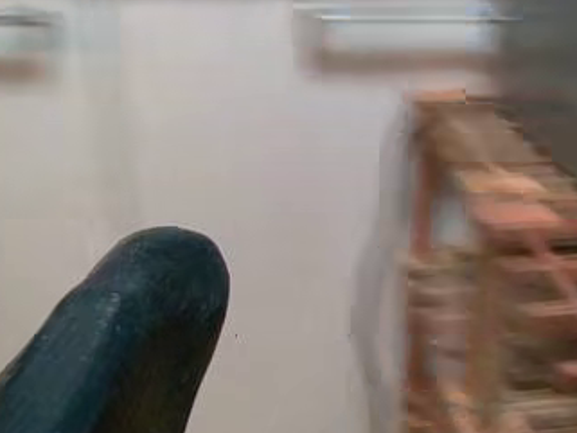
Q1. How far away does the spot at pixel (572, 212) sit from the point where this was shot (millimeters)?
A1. 453 mm

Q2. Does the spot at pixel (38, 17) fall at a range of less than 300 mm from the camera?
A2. No

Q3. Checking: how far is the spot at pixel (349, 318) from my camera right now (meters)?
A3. 0.814 m

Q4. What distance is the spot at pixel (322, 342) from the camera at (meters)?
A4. 0.829 m

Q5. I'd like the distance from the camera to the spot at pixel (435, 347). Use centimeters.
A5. 70.2 cm

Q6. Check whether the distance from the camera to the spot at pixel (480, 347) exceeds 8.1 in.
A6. Yes

